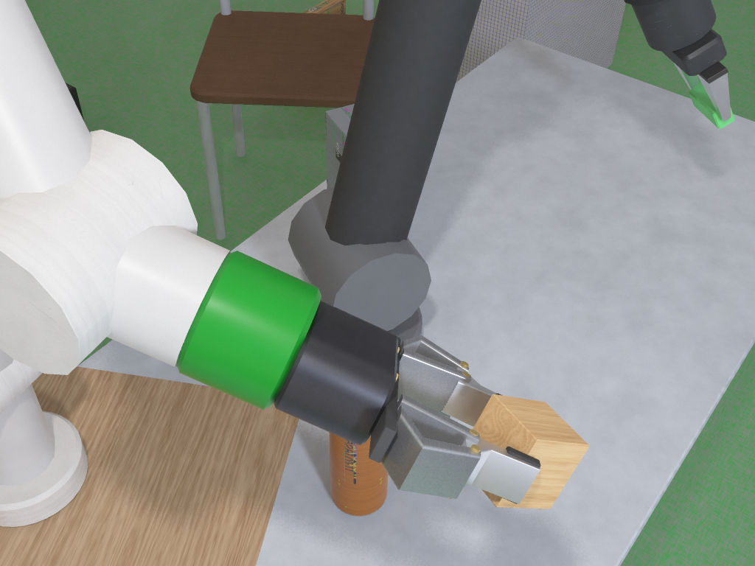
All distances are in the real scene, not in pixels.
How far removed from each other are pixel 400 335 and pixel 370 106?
0.896ft

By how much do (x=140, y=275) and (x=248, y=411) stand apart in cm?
50.8

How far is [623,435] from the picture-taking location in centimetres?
88.6

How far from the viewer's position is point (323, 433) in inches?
34.65

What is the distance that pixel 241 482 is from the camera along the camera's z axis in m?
0.84

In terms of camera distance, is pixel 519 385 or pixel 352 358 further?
pixel 519 385

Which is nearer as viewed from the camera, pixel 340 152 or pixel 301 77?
pixel 340 152

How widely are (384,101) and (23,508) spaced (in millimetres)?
478

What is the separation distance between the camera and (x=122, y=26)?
126.76 inches

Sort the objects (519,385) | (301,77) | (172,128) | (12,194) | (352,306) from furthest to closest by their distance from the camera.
(172,128), (301,77), (519,385), (352,306), (12,194)

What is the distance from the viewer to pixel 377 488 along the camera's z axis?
787 mm

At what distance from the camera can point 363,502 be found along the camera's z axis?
79.4 centimetres

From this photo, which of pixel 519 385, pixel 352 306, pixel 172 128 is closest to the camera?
pixel 352 306

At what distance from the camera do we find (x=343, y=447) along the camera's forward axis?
0.74 meters

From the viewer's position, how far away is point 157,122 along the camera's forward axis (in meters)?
2.78

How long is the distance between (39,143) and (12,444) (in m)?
0.43

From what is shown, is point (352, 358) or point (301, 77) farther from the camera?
point (301, 77)

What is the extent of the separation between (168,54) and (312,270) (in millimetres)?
2451

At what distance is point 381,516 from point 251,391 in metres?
0.43

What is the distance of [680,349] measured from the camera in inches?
38.26

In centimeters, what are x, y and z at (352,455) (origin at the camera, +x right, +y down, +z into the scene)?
(-2.2, 14.6, 74.4)

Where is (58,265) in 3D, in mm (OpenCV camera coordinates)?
(-140, -8, 385)

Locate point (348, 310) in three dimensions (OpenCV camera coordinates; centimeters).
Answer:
(-2.8, 2.7, 84.7)
